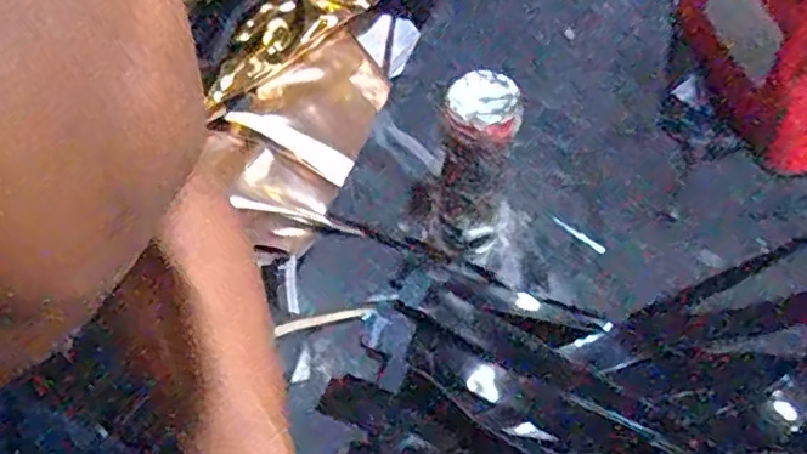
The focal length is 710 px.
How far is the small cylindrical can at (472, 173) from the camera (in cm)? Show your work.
Opposite edges: (491, 70), (449, 254)
True span ≈ 13.4 cm
Span in the image = √((491 - 449)² + (254 - 70)²) = 189 px
Depth = focal length × true span / span in the image = 710 × 13.4 / 189 = 50.3 cm
